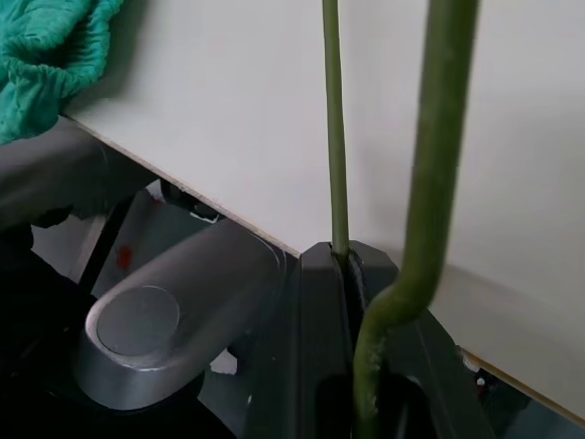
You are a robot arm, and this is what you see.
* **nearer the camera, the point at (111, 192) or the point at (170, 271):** The point at (170, 271).
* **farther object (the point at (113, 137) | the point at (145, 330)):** The point at (145, 330).
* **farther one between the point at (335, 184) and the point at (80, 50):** The point at (80, 50).
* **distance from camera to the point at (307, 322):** 6.4 cm.
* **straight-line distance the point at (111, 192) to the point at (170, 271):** 21.5 cm.
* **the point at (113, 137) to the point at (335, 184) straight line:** 10.6 cm.
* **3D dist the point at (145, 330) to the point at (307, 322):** 23.4 cm.
